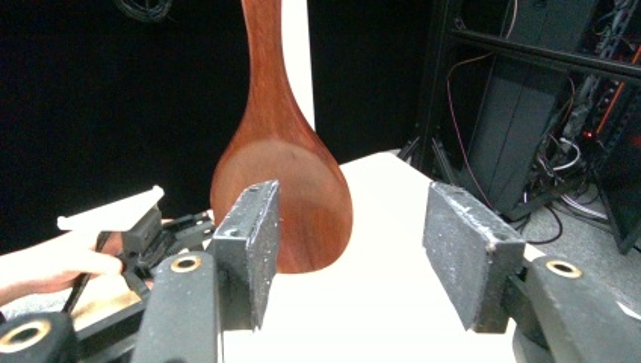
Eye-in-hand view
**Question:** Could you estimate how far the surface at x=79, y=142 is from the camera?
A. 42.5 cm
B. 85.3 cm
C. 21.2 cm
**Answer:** B.

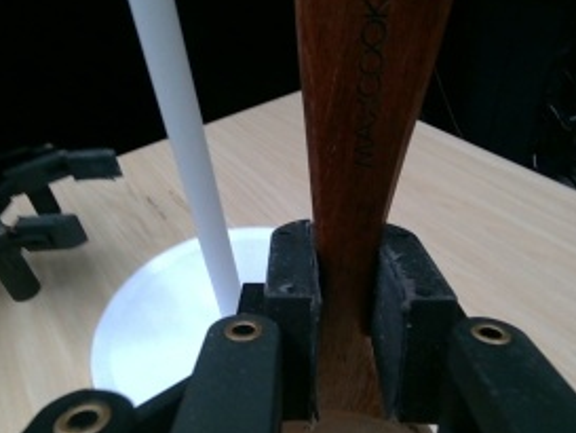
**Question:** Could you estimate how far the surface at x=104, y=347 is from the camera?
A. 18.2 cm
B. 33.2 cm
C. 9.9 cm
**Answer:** B.

